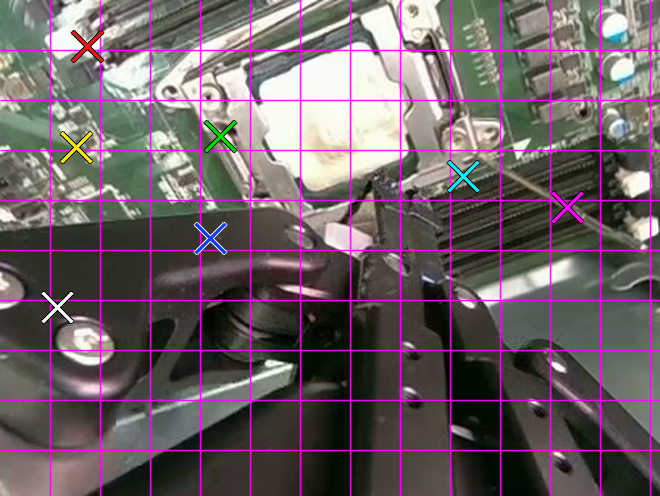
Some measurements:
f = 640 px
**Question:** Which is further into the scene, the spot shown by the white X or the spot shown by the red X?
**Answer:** the spot shown by the red X

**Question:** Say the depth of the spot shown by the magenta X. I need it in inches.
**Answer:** roughly 9.3 inches

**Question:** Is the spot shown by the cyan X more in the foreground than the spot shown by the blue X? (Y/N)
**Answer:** N

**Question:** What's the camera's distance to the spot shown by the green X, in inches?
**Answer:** roughly 8.5 inches

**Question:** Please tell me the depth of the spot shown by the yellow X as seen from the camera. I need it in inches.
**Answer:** roughly 8.8 inches

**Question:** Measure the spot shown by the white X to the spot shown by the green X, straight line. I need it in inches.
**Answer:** roughly 5.9 inches

